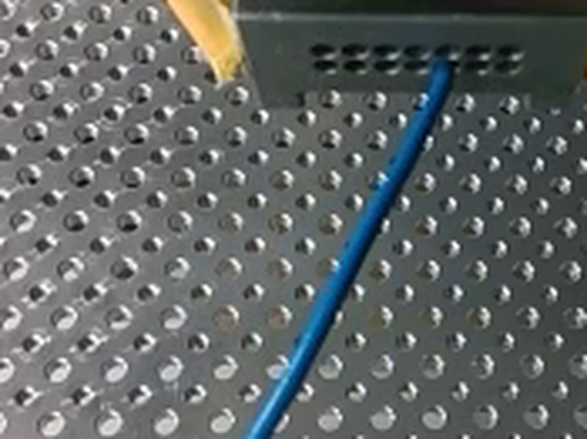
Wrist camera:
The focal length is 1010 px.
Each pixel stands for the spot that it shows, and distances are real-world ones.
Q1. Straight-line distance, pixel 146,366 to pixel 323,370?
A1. roughly 0.067 metres

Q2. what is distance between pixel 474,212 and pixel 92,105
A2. Approximately 0.168 metres.

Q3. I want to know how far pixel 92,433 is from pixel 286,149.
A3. Approximately 0.137 metres.

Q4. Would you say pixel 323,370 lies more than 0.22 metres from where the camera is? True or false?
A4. true

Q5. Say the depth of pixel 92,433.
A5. 0.384 metres from the camera.

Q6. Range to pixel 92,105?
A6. Pixel 92,105 sits about 0.441 metres away.

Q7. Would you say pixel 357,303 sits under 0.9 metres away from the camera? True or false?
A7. true

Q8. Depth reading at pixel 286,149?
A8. Somewhere near 0.433 metres.

